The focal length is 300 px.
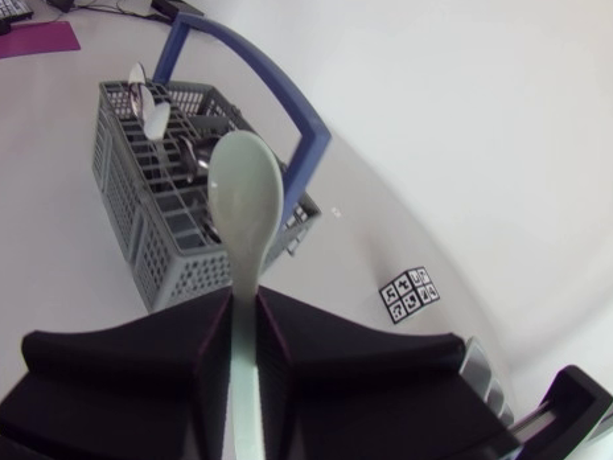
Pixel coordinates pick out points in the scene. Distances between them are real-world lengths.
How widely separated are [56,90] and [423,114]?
0.759m

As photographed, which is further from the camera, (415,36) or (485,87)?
(415,36)

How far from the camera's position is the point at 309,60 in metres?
0.758

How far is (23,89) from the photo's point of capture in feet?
0.925

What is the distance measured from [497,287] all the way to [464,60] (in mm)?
534

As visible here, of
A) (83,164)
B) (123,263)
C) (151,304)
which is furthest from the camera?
(83,164)

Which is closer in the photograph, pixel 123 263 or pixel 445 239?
pixel 123 263

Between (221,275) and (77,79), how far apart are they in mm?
468

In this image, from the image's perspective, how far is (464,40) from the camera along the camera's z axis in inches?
20.35

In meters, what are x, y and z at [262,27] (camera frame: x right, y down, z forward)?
(-0.113, -0.648, 0.798)

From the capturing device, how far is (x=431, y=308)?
0.517m

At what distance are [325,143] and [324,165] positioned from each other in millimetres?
449

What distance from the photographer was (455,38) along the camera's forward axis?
528 mm

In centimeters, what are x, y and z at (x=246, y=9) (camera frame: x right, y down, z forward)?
(-16.7, -74.2, 80.3)

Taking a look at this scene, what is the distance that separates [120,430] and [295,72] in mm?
907

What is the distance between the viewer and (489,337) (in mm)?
600

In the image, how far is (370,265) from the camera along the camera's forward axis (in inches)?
19.14

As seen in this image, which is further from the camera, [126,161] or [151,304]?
[151,304]

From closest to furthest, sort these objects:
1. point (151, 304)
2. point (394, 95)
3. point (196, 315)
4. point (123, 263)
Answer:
point (196, 315)
point (151, 304)
point (123, 263)
point (394, 95)

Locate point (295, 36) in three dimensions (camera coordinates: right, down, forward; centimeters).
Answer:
(-0.9, -56.4, 75.2)

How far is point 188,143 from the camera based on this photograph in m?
0.224

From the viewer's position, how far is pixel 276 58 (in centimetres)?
81.4

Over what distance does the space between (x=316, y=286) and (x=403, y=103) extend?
1.686 feet
